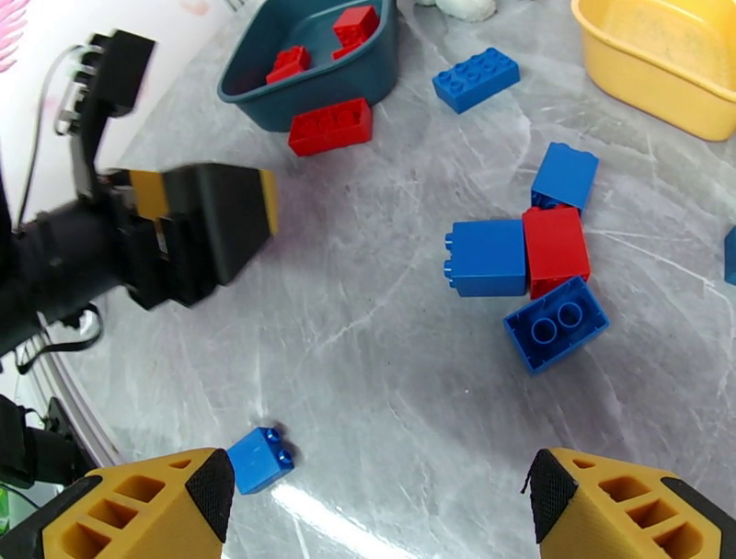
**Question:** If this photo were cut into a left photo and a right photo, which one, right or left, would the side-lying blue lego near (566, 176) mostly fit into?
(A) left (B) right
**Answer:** (B)

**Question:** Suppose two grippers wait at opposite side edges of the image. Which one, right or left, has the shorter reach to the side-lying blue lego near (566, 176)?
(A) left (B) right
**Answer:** (B)

